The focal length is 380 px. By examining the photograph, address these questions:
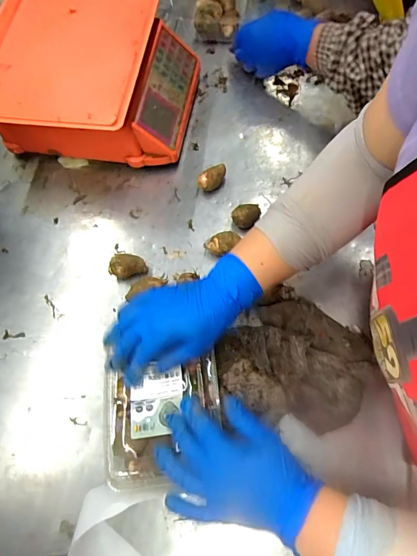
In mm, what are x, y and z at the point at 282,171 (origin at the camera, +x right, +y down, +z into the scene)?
(120, -169, 601)

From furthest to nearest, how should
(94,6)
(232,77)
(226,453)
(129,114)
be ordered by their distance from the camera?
(232,77), (94,6), (129,114), (226,453)

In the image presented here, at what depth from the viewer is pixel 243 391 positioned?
1.528ft

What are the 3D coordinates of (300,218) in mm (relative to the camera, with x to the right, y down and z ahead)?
(93, -59, 378)

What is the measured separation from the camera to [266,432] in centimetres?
36.4

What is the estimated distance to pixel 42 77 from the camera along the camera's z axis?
0.559 meters

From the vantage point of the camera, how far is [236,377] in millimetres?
471

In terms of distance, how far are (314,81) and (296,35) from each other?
12.3cm

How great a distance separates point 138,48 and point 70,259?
32.3 centimetres

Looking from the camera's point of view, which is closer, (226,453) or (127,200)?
(226,453)

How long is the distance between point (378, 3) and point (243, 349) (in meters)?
0.526

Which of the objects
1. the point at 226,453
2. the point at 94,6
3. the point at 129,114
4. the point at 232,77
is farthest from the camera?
the point at 232,77

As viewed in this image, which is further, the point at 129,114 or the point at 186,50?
the point at 186,50

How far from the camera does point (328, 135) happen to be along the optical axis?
616 mm

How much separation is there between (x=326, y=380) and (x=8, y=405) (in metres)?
0.409

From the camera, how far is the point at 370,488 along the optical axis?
464 millimetres

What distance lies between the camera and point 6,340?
1.830ft

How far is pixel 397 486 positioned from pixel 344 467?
0.064 meters

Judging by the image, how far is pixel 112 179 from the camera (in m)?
0.636

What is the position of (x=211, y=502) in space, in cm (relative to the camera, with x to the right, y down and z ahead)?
(0.4, 21.0, 36.2)

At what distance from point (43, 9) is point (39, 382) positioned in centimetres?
56.1

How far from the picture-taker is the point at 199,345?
0.411 metres
